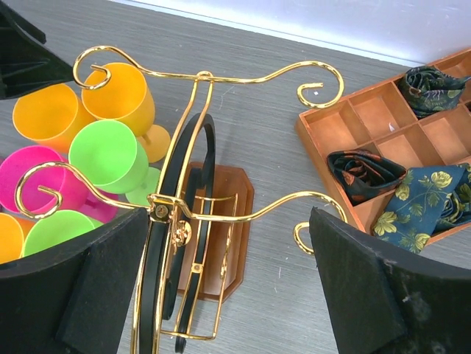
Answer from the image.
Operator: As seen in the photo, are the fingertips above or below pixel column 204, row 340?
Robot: above
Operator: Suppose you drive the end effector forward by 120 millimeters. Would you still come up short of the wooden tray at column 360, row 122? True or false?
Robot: true
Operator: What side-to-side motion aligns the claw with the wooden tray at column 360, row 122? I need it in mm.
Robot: right 213 millimeters
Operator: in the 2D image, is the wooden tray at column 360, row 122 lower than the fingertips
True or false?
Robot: false
